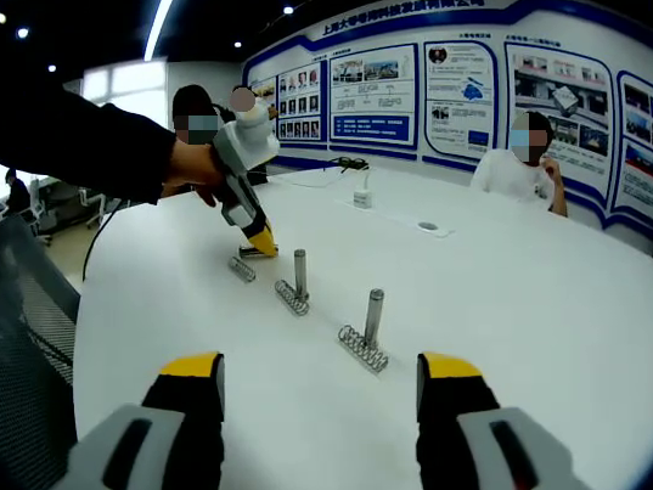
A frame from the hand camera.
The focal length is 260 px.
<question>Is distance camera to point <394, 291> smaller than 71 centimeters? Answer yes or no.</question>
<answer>Yes.</answer>
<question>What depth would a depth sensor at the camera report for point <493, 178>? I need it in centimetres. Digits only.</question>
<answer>100.7</answer>
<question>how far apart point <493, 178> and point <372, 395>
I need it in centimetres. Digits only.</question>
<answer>121.2</answer>
